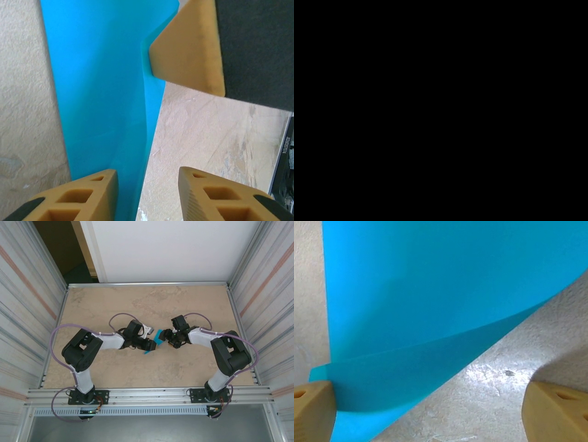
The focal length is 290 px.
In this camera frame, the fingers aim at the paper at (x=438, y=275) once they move up.
